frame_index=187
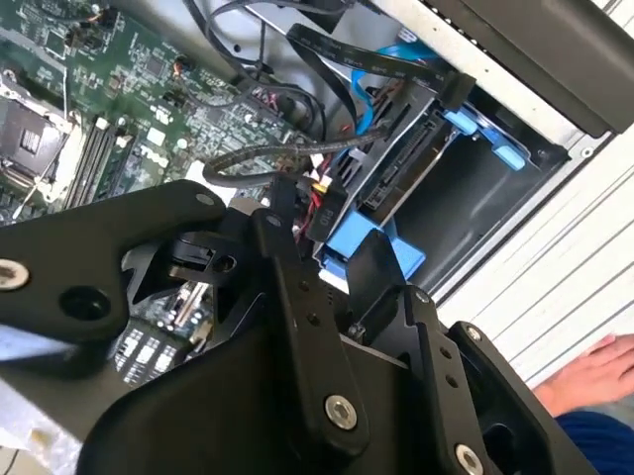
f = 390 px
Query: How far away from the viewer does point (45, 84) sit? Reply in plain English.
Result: The estimated depth of point (45, 84) from the camera is 32.9 cm.
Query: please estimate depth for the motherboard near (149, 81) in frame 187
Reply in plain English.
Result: The z-distance from the camera to the motherboard near (149, 81) in frame 187 is 32.1 cm.
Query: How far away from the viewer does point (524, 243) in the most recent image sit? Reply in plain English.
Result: The distance between the camera and point (524, 243) in the most recent image comes out to 38.0 cm.
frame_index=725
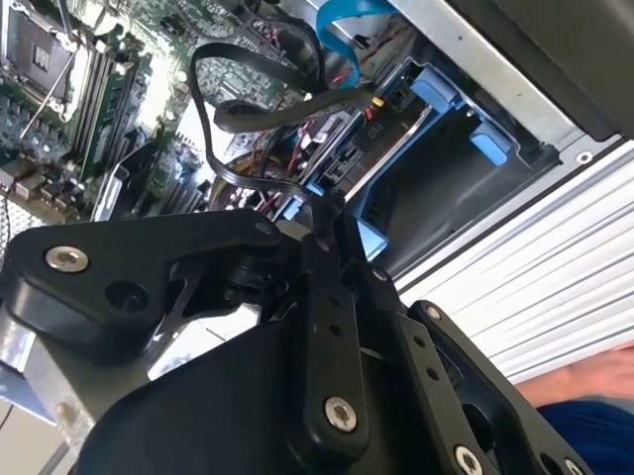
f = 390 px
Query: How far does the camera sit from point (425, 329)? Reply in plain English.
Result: By my estimate, point (425, 329) is 10.1 cm from the camera.
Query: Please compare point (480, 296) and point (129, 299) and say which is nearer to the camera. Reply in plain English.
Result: Between point (480, 296) and point (129, 299), the one that comes first in depth is point (129, 299).
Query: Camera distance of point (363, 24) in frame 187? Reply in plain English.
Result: The camera sees point (363, 24) in frame 187 at a depth of 22.0 cm.
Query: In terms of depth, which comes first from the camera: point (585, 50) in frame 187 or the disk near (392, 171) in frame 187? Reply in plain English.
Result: Comparing point (585, 50) in frame 187 and the disk near (392, 171) in frame 187, the smaller distance from the camera belongs to point (585, 50) in frame 187.
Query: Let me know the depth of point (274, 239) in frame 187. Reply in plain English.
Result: The camera sees point (274, 239) in frame 187 at a depth of 10.7 cm.
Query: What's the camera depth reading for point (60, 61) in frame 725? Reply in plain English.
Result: The picture puts point (60, 61) in frame 725 at a depth of 34.6 cm.
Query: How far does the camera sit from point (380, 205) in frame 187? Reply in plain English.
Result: The depth of point (380, 205) in frame 187 is 21.5 cm.
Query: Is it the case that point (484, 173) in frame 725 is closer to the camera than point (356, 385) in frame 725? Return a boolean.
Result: false
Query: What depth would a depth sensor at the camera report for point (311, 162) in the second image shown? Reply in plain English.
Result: The camera is separated from point (311, 162) in the second image shown by 20.8 cm.
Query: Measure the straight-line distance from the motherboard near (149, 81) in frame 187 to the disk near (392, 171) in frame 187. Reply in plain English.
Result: Going straight from the motherboard near (149, 81) in frame 187 to the disk near (392, 171) in frame 187 covers 23.2 cm.
